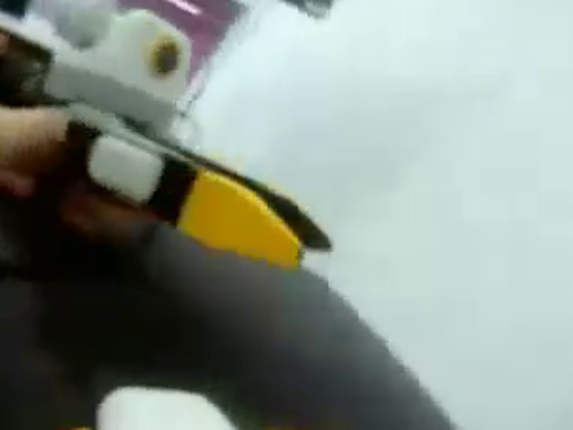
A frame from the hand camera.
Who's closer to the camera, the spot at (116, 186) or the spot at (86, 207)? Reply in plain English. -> Closer: the spot at (116, 186)
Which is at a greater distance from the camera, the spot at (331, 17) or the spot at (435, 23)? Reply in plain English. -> Probably the spot at (331, 17).
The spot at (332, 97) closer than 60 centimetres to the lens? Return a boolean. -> False
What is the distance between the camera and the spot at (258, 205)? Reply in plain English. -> The spot at (258, 205) sits about 16 centimetres away.
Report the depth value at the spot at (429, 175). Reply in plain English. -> Around 81 centimetres.
